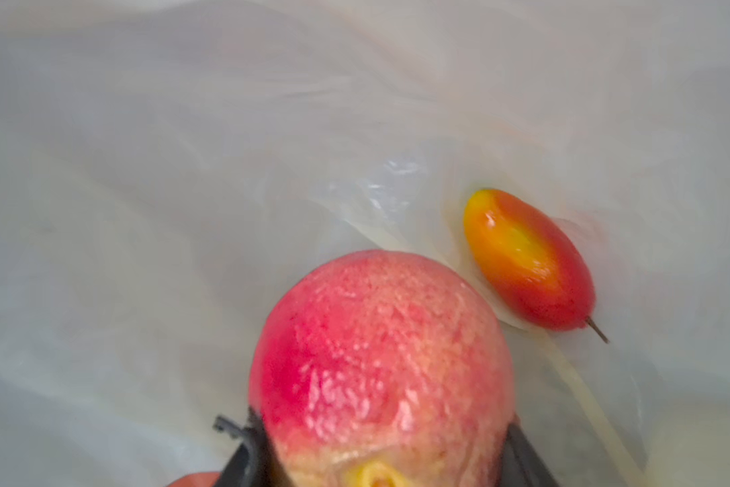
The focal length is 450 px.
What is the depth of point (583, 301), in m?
0.230
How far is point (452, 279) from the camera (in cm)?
10.0
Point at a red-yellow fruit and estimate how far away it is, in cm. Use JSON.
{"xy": [383, 385], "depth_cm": 7.9}
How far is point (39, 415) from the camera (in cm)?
21.9
